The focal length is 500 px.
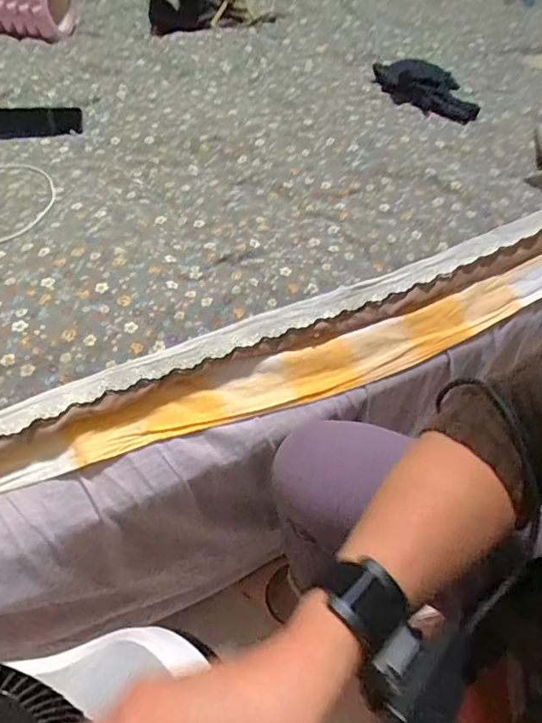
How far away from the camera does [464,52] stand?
0.877 meters

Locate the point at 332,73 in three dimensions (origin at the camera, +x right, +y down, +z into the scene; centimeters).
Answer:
(10.4, -48.6, 83.5)

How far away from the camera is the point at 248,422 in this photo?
51.8 centimetres

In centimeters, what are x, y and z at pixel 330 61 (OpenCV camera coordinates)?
(10.2, -51.3, 84.6)

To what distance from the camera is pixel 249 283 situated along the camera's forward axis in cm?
53.5

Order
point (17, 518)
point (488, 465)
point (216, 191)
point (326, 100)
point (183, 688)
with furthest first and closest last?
point (326, 100)
point (216, 191)
point (17, 518)
point (488, 465)
point (183, 688)

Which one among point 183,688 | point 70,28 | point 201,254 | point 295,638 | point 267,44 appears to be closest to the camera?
point 183,688

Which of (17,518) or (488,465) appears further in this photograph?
(17,518)

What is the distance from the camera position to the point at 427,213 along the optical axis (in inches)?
24.00

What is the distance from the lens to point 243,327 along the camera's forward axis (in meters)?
0.510

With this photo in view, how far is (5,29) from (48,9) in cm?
9.6

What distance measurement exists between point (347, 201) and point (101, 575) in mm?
522

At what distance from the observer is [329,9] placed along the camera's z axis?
96.0 centimetres

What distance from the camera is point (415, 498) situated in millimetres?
300

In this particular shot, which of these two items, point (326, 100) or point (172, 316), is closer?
point (172, 316)

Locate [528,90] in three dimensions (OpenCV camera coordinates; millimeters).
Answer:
(396, -416, 762)

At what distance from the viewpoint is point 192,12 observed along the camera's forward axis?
3.284 feet

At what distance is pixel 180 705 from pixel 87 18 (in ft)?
3.988

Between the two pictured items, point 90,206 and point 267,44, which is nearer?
point 90,206

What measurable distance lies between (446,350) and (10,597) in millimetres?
524

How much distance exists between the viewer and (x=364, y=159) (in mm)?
653

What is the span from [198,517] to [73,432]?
18.7cm

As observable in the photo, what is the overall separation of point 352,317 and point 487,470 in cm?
27.2
